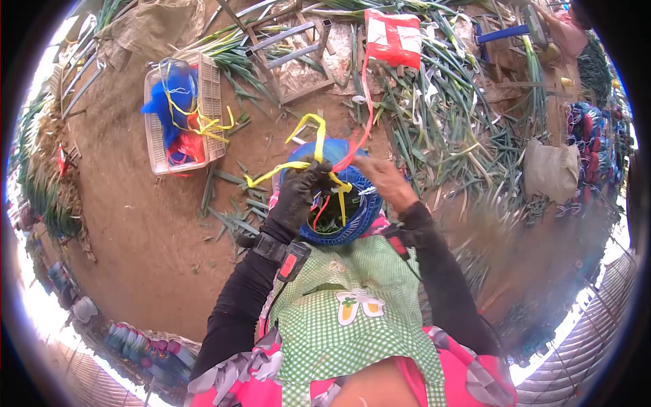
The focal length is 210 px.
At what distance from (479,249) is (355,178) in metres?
1.651

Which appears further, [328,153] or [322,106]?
[322,106]

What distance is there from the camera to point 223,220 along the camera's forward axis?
1.214m

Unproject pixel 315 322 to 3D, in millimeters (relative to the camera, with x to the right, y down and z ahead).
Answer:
(-12, 154, 236)

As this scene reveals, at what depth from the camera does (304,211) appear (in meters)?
0.348

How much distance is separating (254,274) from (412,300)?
0.393 m

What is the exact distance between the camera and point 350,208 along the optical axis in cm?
54.9

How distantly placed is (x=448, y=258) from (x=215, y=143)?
3.594 feet

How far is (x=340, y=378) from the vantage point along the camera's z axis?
146 millimetres

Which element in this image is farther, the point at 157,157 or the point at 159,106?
the point at 157,157

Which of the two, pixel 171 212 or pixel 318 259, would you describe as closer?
pixel 318 259

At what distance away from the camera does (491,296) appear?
5.634 feet

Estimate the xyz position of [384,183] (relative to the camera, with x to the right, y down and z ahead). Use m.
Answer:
(0.093, -0.029, 0.313)

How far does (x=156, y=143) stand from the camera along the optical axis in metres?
0.856

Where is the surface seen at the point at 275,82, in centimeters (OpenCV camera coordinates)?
(-25.9, -63.4, 94.7)

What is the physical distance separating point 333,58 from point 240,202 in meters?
0.982

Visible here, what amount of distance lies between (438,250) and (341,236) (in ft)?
0.898

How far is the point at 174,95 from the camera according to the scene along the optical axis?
2.360ft

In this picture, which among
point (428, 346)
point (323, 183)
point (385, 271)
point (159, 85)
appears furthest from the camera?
point (159, 85)

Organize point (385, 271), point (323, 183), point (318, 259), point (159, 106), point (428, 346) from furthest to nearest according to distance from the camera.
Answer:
point (159, 106) → point (385, 271) → point (318, 259) → point (323, 183) → point (428, 346)

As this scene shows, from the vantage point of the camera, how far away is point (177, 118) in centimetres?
79.9

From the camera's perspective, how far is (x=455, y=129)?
3.356 ft

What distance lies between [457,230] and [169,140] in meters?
2.004
